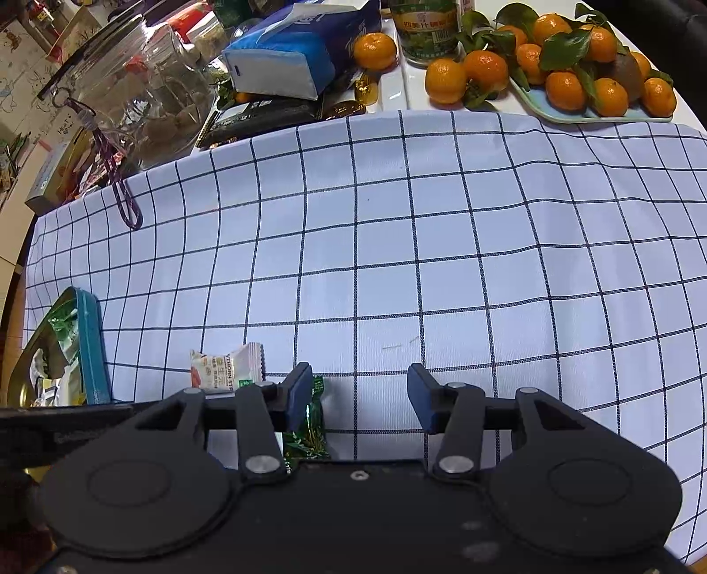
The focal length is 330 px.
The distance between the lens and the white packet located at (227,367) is 205mm.
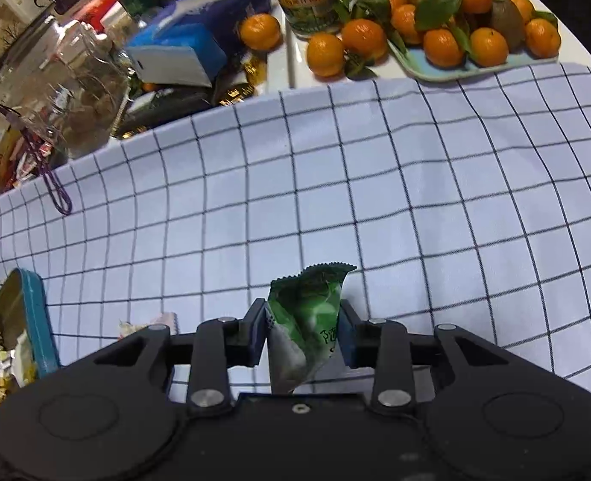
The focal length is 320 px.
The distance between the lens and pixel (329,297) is 132mm.
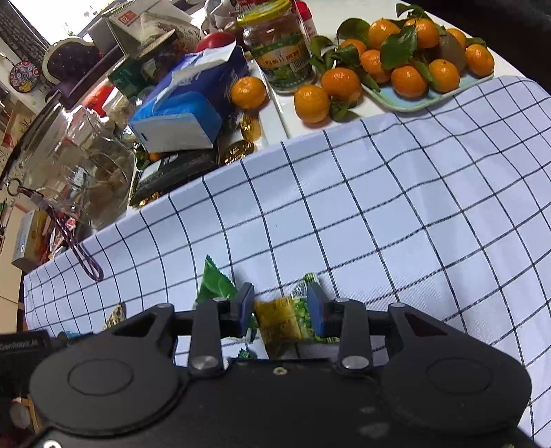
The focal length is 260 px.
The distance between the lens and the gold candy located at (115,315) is 235mm.
